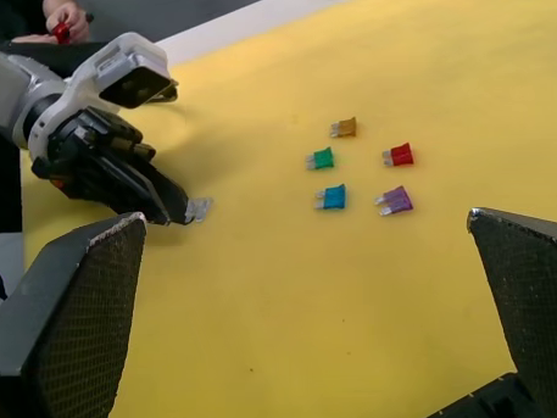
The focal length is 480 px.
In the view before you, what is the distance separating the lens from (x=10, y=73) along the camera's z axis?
0.333 meters

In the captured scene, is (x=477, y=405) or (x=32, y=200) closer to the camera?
(x=477, y=405)

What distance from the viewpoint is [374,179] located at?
29.6 cm

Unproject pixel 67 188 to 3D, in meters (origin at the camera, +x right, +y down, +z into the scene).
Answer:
(-0.146, -0.015, 0.328)

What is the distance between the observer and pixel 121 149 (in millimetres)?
312

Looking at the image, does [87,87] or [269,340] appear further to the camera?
[87,87]

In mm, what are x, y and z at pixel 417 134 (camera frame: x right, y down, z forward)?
(92, -49, 318)

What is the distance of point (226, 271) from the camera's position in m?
0.269

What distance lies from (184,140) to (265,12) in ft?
0.942

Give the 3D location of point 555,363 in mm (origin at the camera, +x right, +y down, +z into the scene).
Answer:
(43, 24, 77)

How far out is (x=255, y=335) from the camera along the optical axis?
0.767ft

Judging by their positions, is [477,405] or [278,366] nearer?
[477,405]

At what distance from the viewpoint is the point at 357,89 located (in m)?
0.374

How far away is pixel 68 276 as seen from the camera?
0.067 meters

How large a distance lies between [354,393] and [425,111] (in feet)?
0.679

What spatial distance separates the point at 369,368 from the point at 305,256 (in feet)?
0.239

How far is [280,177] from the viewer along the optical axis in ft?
1.043

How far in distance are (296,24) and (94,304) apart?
479mm

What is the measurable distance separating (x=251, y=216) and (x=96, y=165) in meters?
0.104

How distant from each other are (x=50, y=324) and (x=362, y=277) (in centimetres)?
19.9

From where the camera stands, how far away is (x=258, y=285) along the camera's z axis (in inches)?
10.09

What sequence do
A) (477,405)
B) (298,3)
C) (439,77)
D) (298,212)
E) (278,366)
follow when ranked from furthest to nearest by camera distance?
(298,3) → (439,77) → (298,212) → (278,366) → (477,405)

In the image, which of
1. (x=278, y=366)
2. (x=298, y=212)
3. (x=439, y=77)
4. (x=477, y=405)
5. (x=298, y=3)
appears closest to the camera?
(x=477, y=405)
